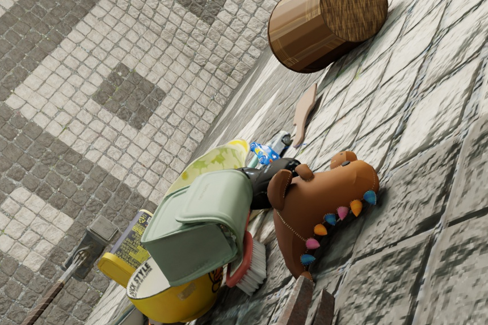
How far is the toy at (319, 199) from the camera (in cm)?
39.8
